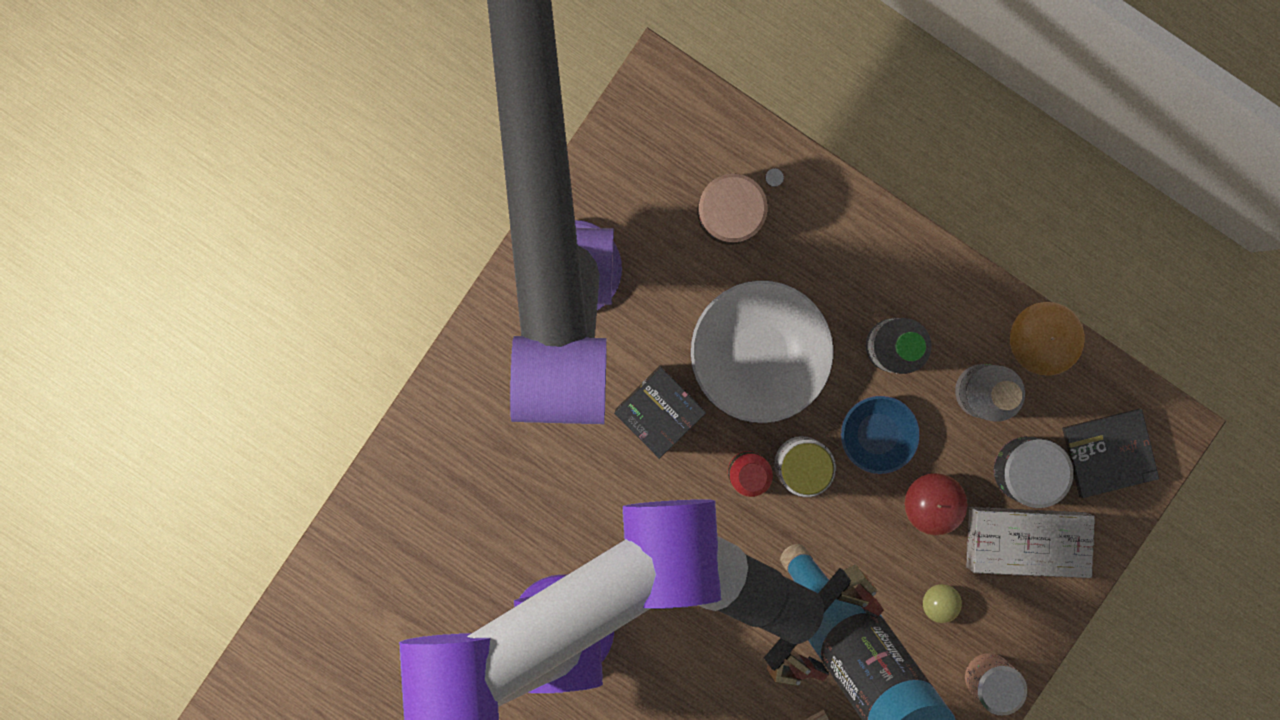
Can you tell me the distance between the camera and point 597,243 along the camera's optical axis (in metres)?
3.130

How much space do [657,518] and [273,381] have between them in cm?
124.2

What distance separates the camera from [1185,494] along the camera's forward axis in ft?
12.902

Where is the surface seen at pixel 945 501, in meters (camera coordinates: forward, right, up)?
(3.266, 0.335, -0.155)

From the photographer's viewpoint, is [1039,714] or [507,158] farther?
[1039,714]

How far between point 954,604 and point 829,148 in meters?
0.847

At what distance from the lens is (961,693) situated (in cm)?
333.1

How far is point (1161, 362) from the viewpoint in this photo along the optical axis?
3.931m

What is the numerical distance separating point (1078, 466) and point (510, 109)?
2.801ft

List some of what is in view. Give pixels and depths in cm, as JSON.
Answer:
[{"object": "box", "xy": [659, 412], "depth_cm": 313.1}, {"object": "can", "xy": [1033, 471], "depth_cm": 321.8}]

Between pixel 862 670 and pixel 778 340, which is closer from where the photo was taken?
pixel 862 670

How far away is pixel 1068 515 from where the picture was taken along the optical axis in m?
3.253

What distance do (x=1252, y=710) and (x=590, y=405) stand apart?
1.517 metres

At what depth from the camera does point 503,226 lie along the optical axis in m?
3.929

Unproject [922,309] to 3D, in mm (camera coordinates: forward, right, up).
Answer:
(3326, 315, 56)

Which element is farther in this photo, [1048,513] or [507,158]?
[1048,513]

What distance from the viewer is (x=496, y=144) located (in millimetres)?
3928

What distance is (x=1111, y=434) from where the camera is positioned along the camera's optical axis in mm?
3301
